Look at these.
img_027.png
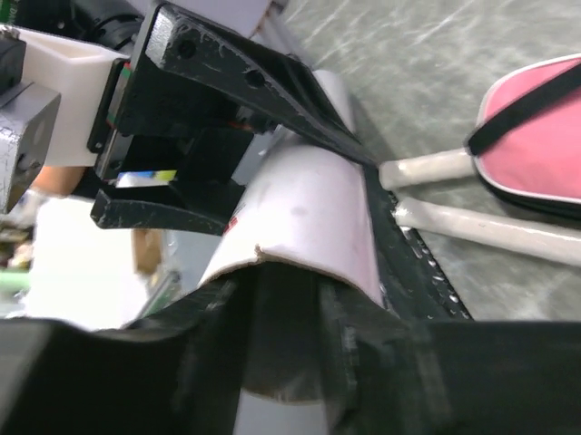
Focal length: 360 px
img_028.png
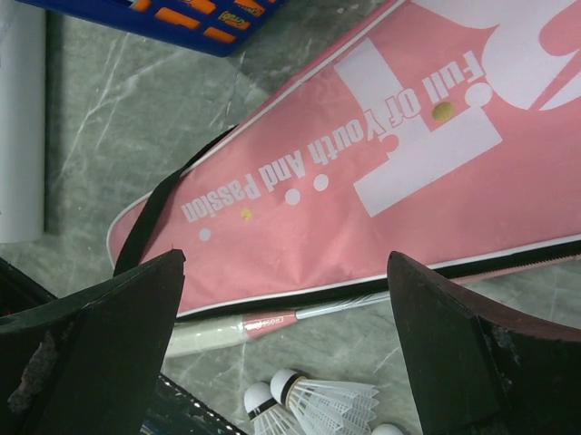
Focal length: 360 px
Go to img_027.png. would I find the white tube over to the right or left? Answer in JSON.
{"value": "right"}
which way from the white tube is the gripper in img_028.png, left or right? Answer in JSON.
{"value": "right"}
